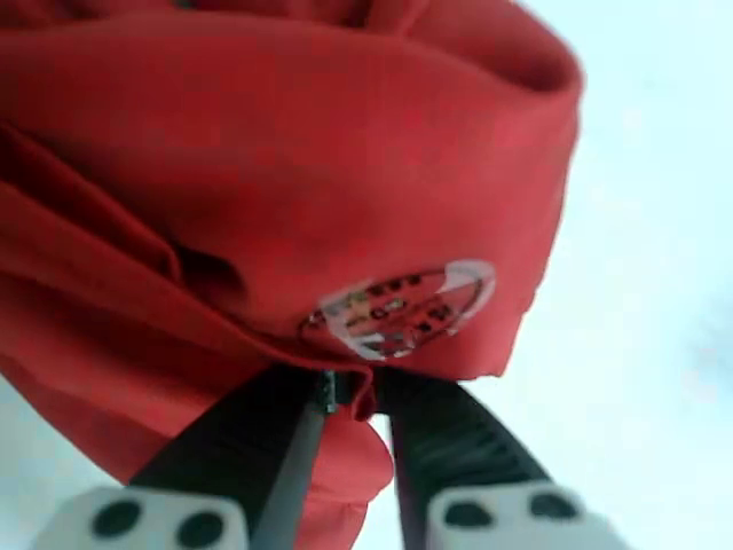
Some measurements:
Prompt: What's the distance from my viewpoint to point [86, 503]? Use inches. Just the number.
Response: 2.9

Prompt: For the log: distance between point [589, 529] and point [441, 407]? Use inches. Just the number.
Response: 1.5

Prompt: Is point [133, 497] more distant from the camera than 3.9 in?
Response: No.

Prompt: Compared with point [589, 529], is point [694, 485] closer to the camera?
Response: No.

